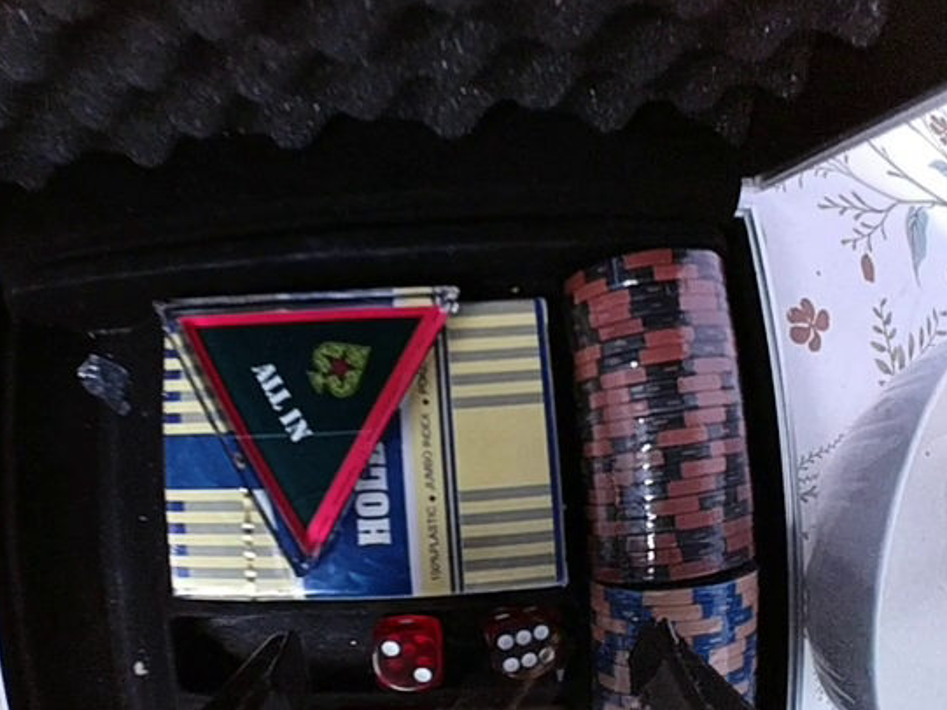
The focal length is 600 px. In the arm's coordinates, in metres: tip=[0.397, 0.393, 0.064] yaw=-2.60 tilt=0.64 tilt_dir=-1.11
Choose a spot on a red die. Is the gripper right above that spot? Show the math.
Red die: pixel (408, 658)
Where the gripper would land: (461, 617)
Offset right in the image ≈ -0.012 m
Offset up in the image ≈ -0.009 m
Image right, in the arm's axes = (cos(yaw), sin(yaw)) = (cos(-2.60), sin(-2.60)) = (-0.857, -0.516)
Image up, in the arm's axes = (-sin(yaw), cos(yaw)) = (0.516, -0.857)
Move = offset right × image right + offset up × image up = -0.012 × (-0.857, -0.516) + (-0.009) × (0.516, -0.857) = (0.006, 0.014) m
New position = tip + move = (0.397, 0.393) + (0.006, 0.014) = (0.403, 0.407) m
Distance to move = √(0.006² + 0.014²) = 0.015 m
Lined up (within 0.02 m)? 0.015 < 0.02, so yes
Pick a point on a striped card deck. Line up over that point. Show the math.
Striped card deck: pixel (454, 513)
Where the gripper would land: (461, 617)
Offset right in the image ≈ -0.002 m
Offset up in the image ≈ 0.026 m
Image right, in the arm's axes = (cos(yaw), sin(yaw)) = (cos(-2.60), sin(-2.60)) = (-0.857, -0.516)
Image up, in the arm's axes = (-sin(yaw), cos(yaw)) = (0.516, -0.857)
Move = offset right × image right + offset up × image up = -0.002 × (-0.857, -0.516) + 0.026 × (0.516, -0.857) = (0.015, -0.021) m
New position = tip + move = (0.397, 0.393) + (0.015, -0.021) = (0.412, 0.372) m
Distance to move = √(0.015² + (-0.021)²) = 0.026 m
Lined up to begin with (within 0.02 m)? 0.026 ≥ 0.02, so no
